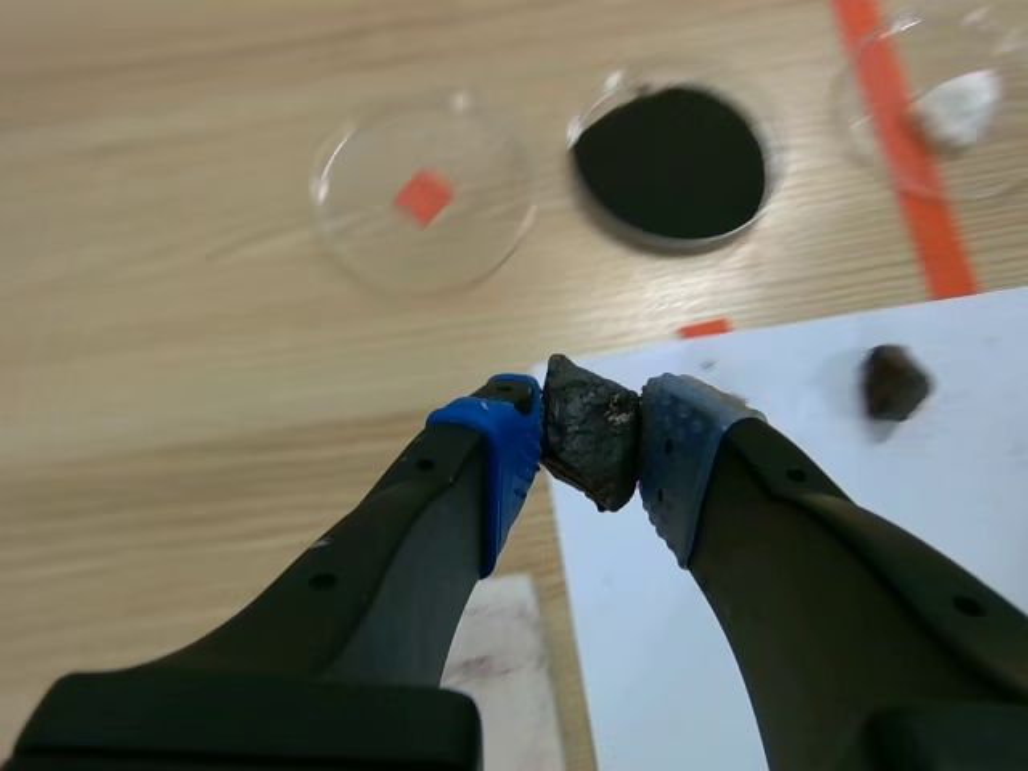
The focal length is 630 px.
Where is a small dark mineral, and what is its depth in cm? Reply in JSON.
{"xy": [590, 413], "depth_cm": 14.2}
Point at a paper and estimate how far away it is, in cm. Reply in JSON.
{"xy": [943, 474], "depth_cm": 23.0}
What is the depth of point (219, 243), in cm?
25.7
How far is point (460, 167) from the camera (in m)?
0.26
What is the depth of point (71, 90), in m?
0.28
